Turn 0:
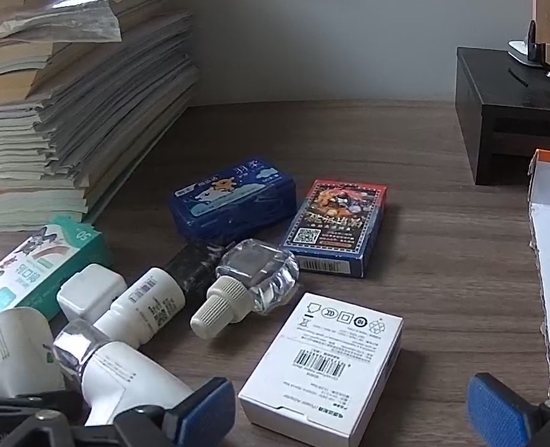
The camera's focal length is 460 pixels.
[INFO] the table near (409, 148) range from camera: 444 millimeters
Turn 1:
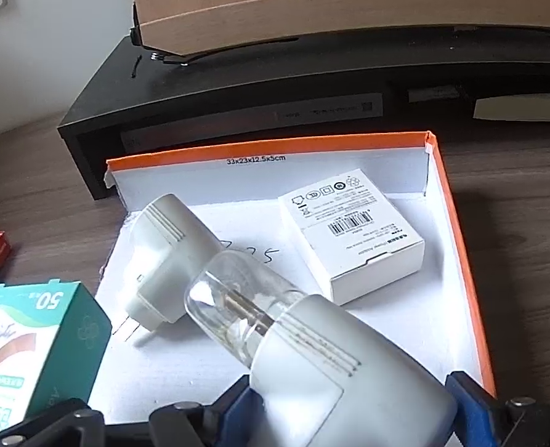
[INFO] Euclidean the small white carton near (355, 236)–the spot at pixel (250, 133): 191 millimeters
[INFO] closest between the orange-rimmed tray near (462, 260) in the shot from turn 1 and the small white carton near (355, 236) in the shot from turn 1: the orange-rimmed tray
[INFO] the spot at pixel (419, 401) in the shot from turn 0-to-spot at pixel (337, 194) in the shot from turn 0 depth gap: 136 millimeters
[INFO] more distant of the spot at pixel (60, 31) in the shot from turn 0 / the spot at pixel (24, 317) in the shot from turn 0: the spot at pixel (60, 31) in the shot from turn 0
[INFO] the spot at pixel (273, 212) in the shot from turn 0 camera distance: 360 millimeters
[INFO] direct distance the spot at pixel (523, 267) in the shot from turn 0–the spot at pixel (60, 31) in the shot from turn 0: 375 millimeters
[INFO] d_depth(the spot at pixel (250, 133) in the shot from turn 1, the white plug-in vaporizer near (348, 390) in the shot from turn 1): 305 millimeters
